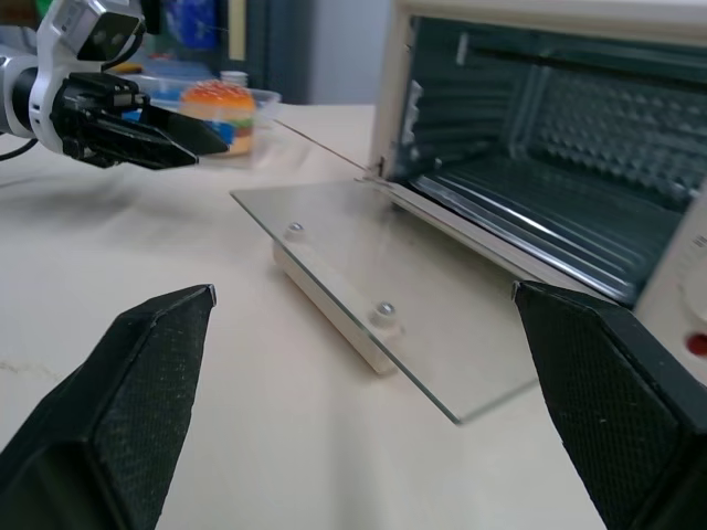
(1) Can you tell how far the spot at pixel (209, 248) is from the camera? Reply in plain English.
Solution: The distance from the camera to the spot at pixel (209, 248) is 33.3 cm.
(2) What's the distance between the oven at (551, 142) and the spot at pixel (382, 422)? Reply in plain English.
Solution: A straight line from the oven at (551, 142) to the spot at pixel (382, 422) would be 38.5 cm long.
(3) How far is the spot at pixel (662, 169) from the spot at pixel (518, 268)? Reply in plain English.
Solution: distance from the spot at pixel (662, 169) to the spot at pixel (518, 268) is roughly 21.6 cm
